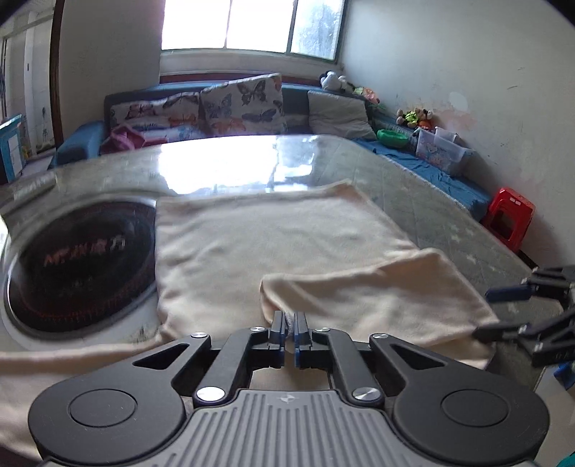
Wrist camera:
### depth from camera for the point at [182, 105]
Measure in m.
1.46

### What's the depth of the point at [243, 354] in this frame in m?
0.09

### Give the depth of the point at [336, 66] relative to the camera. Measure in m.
2.59

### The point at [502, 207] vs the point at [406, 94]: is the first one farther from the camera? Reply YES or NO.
NO

